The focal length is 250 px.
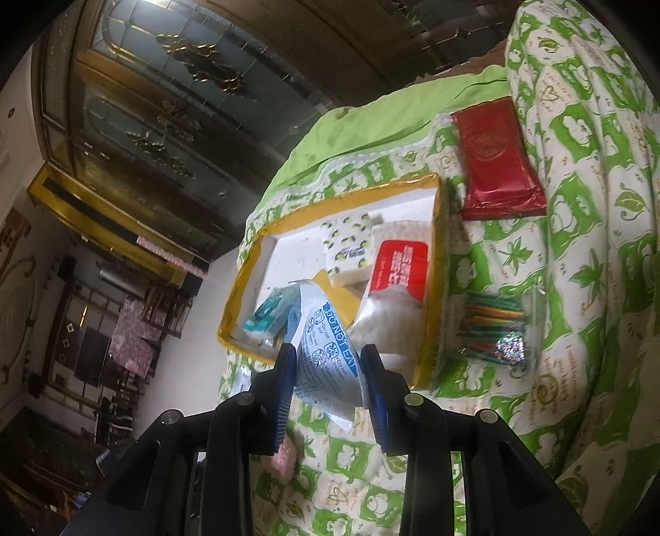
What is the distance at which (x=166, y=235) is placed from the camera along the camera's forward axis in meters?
2.300

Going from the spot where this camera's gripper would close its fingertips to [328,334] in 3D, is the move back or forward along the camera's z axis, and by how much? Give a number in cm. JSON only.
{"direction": "back", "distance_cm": 2.8}

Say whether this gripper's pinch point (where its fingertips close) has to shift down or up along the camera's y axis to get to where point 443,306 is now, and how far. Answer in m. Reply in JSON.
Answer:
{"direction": "up", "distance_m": 0.021}

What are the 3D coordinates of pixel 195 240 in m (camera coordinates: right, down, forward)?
(-1.314, -0.444, 2.291)

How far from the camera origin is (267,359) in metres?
0.238

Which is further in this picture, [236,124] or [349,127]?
[236,124]

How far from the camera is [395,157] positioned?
0.274m

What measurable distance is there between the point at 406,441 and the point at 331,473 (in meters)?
0.171

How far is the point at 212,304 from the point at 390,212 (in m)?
2.094

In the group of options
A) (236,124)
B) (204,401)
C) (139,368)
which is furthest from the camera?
(139,368)

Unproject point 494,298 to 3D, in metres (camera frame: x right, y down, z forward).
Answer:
(0.118, 0.010, 0.150)

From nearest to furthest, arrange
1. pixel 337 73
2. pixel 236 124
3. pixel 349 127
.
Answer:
pixel 349 127
pixel 337 73
pixel 236 124

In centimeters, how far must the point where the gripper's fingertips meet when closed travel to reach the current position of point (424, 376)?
6.6

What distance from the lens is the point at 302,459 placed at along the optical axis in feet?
0.679

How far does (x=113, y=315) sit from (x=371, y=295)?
5266mm

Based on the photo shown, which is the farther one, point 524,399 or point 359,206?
point 359,206

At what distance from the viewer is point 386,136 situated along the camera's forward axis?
0.975 ft

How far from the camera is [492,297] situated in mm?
153

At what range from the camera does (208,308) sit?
207.7 centimetres

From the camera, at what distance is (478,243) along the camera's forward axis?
0.175m

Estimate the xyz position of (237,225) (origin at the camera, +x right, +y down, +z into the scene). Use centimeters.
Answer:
(-69.9, -46.7, 187.6)

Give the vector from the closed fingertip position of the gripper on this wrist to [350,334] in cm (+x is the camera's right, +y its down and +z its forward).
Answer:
(1.7, 0.1, 5.9)

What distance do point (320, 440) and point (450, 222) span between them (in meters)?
0.233

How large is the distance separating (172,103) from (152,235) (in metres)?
1.770

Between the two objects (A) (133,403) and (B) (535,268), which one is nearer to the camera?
(B) (535,268)

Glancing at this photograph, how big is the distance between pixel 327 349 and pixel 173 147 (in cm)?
165.7

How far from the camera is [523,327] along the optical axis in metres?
0.122
